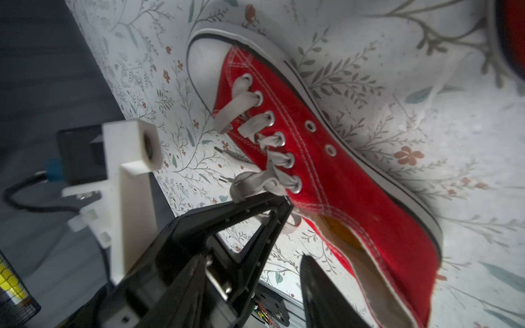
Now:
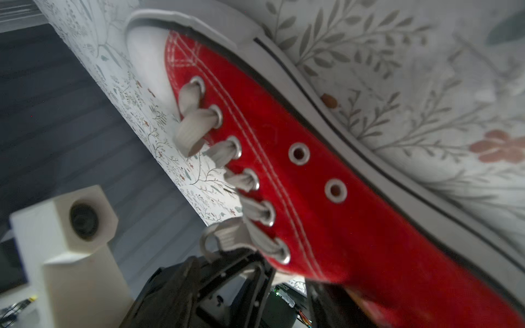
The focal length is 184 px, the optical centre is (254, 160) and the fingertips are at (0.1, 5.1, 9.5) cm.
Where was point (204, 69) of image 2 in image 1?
[253, 70]
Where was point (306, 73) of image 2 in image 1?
[314, 95]
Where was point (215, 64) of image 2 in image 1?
[261, 69]
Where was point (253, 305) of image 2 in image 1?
[265, 242]
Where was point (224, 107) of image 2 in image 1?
[265, 92]
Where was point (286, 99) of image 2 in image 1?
[304, 100]
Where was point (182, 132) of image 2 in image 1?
[232, 105]
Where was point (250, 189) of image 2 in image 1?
[278, 145]
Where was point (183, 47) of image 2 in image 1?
[240, 56]
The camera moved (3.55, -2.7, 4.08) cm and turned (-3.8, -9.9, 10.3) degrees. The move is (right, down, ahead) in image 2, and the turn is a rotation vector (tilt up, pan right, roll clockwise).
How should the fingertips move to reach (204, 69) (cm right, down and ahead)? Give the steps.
Match in image 1: (253, 70)
Lens distortion: small
Corrected for the turn = (253, 70) rotated by (3.8, 9.9, -10.3) degrees = (267, 53)
Shift in x = 267 - 204 = 63 px
Pixels from centre = 267 - 254 = 13 px
Depth = (focal length · move right - pixels from centre · move ahead) / shift = (184 · 3.55 - 13 · 4.08) / 63 = (653.2 - 53.04) / 63 = 600.16 / 63 = 9.5 cm
Right of the camera ≈ -2.6 cm
Down from the camera ≈ -4.4 cm
Offset = (right, down, depth) - fingertips = (-2.6, -4.4, 9.5) - (0.1, 5.1, 9.5) = (-2.7, -9.5, 0.0) cm
Is that point where the fingertips would close? no
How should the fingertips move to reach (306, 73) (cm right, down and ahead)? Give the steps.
Match in image 1: (314, 95)
Lens distortion: small
Corrected for the turn = (314, 95) rotated by (3.8, 9.9, -10.3) degrees = (338, 62)
Shift in x = 338 - 306 = 32 px
Pixels from centre = 338 - 254 = 84 px
Depth = (focal length · move right - pixels from centre · move ahead) / shift = (184 · 3.55 - 84 · 4.08) / 32 = (653.2 - 342.72) / 32 = 310.48 / 32 = 9.7 cm
Right of the camera ≈ 2.8 cm
Down from the camera ≈ -4.3 cm
Offset = (right, down, depth) - fingertips = (2.8, -4.3, 9.7) - (0.1, 5.1, 9.5) = (2.7, -9.4, 0.2) cm
Is that point where the fingertips would close? no
